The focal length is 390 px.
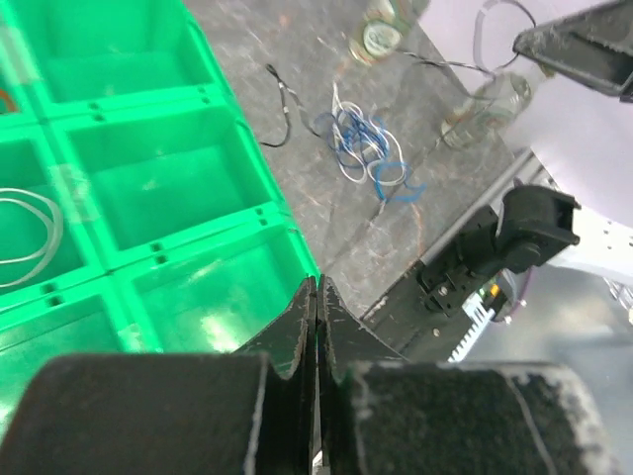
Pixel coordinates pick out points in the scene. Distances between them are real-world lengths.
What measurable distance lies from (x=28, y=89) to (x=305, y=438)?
1.086 feet

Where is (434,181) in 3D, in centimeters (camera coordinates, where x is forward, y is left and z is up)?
(56.7, -16.4, 8.3)

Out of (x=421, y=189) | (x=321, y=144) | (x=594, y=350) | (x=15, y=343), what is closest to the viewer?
(x=15, y=343)

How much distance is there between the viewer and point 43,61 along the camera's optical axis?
359mm

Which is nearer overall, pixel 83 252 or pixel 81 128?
pixel 83 252

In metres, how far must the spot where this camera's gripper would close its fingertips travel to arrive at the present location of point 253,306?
0.248

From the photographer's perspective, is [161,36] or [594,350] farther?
[594,350]

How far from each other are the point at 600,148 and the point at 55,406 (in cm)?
79.6

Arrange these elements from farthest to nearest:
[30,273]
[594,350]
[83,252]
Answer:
[594,350]
[30,273]
[83,252]

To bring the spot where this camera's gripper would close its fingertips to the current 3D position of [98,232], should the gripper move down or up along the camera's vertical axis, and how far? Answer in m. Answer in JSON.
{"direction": "up", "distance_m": 0.024}

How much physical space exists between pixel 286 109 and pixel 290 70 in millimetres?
63

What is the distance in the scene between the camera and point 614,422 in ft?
1.901

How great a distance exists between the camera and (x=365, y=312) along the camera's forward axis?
44.4 centimetres

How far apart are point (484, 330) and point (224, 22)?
0.521m

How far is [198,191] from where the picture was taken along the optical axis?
0.395 m

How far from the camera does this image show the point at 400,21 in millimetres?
492

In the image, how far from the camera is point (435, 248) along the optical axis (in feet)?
1.726

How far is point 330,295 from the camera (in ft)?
0.413

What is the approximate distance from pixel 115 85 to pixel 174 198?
5.18 inches

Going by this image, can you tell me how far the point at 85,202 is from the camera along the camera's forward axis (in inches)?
10.73

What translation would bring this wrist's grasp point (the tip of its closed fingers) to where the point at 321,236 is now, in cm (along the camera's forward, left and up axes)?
(30.0, -0.1, 2.2)

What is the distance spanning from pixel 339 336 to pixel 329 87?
0.495 m

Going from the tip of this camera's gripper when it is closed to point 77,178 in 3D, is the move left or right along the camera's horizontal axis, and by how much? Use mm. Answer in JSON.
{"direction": "left", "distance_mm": 173}

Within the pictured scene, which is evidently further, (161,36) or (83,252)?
(161,36)

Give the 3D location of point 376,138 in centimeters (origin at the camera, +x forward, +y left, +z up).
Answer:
(53.9, -7.5, 13.9)

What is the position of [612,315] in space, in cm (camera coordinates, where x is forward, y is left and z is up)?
(66.6, -50.4, -13.3)

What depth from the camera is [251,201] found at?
405 mm
